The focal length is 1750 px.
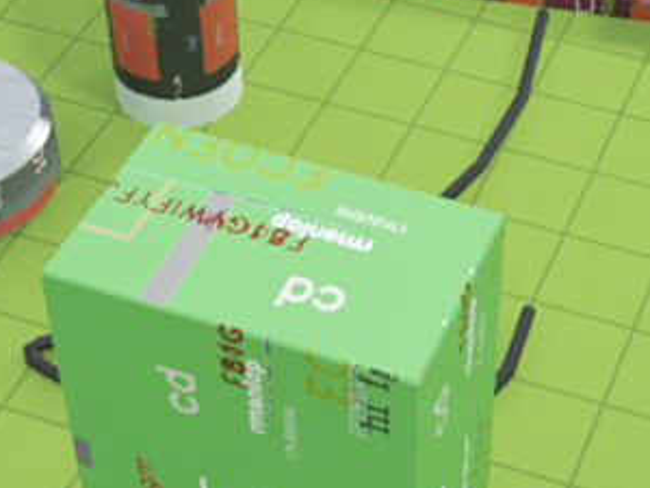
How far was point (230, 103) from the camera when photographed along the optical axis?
726 millimetres

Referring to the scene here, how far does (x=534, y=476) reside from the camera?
1.922ft

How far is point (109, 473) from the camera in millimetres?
472

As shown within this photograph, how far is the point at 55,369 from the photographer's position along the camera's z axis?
0.619 metres

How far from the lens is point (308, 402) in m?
0.417

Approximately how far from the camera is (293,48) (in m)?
0.757

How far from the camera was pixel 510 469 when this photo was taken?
23.16 inches

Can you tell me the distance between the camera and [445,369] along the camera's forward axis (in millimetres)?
418
